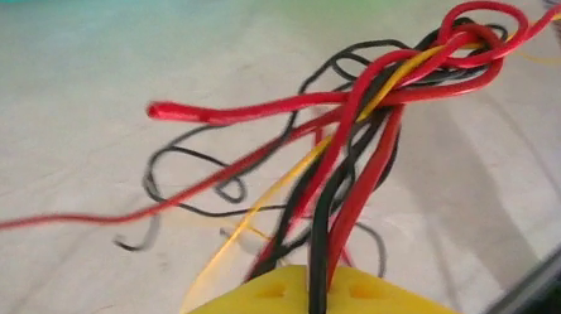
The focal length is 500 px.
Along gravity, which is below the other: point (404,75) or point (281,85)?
point (281,85)
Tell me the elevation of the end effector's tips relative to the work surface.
about 25.3cm
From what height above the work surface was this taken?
about 33.6cm
